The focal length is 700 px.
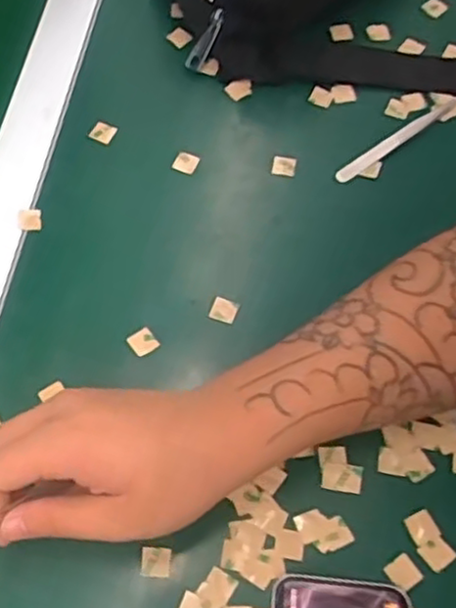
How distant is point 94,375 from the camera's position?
0.511 metres

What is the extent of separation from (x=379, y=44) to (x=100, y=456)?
417mm

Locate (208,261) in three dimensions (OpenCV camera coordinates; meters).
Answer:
(-0.014, -0.030, 0.499)

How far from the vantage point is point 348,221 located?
0.501 metres

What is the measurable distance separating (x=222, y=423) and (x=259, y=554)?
0.294ft

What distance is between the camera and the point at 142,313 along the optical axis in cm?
50.9

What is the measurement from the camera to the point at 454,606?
380 millimetres

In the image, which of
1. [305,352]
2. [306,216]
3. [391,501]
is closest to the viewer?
[305,352]

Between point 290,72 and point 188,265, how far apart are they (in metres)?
0.167

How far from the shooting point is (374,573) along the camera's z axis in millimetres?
381

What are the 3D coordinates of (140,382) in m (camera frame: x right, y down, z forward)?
(-0.065, 0.059, 0.512)

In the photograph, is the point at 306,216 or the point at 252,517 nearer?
the point at 252,517

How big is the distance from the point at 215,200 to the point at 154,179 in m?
0.046

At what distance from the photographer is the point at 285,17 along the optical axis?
1.719 ft

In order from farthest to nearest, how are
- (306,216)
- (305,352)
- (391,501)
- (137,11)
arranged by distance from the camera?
(137,11) → (306,216) → (391,501) → (305,352)

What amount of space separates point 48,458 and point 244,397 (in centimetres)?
10.1

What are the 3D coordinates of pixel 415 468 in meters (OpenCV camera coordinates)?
(0.106, 0.095, 0.410)

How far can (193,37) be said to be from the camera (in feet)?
1.805

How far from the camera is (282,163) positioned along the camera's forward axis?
503 mm

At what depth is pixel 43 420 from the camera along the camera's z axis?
318 mm

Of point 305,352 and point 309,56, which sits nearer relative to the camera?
point 305,352

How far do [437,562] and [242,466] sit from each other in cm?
13.4
